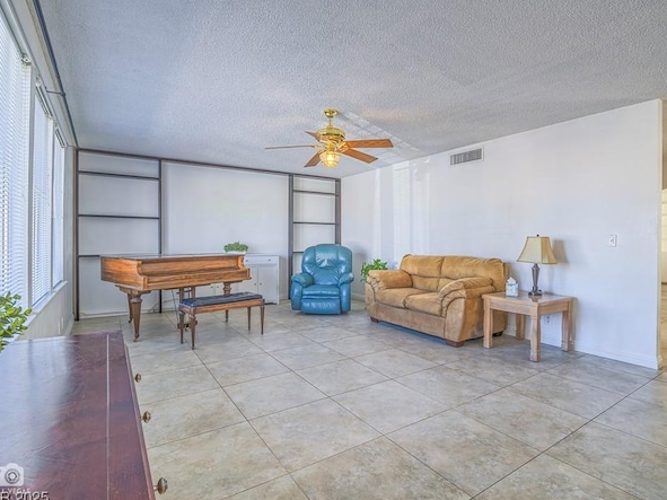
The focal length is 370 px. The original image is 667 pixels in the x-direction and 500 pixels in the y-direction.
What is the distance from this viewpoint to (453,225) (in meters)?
5.36

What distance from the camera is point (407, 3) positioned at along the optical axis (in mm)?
2015

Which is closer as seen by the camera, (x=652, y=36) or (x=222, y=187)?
(x=652, y=36)

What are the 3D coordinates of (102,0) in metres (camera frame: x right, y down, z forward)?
(-1.28, -1.38, 2.03)

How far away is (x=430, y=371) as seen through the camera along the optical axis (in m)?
3.35

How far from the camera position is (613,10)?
2049 mm

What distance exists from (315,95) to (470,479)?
303 centimetres

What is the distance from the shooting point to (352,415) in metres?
2.53

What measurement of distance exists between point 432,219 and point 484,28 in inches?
142

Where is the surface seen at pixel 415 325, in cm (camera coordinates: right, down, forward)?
(102, 93, 455)

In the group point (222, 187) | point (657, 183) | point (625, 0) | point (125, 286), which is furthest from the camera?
point (222, 187)

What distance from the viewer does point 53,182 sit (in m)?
3.80

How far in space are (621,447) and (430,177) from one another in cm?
423

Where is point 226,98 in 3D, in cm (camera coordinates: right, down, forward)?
(-99, -141, 341)

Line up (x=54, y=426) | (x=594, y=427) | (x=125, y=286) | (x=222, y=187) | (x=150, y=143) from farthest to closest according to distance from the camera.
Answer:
(x=222, y=187) → (x=150, y=143) → (x=125, y=286) → (x=594, y=427) → (x=54, y=426)

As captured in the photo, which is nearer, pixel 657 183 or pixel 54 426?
pixel 54 426

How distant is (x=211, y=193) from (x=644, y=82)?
584 centimetres

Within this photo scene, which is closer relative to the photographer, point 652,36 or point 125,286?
point 652,36

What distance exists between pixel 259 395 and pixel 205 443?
669 millimetres

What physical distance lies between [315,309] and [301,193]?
2.70m

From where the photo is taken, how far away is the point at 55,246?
4.17m

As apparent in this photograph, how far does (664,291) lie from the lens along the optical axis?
792 centimetres

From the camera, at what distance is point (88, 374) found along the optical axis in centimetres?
130
